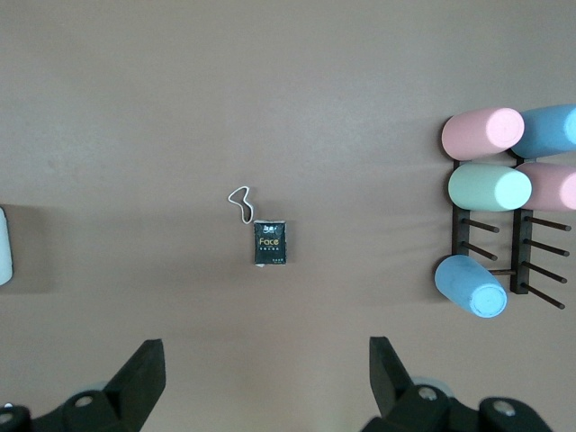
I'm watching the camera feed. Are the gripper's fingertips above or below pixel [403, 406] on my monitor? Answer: The gripper's fingertips appear above pixel [403, 406] in the shot.
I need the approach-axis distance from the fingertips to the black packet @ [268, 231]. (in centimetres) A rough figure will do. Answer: Something like 42 cm.
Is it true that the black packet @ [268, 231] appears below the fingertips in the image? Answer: No.
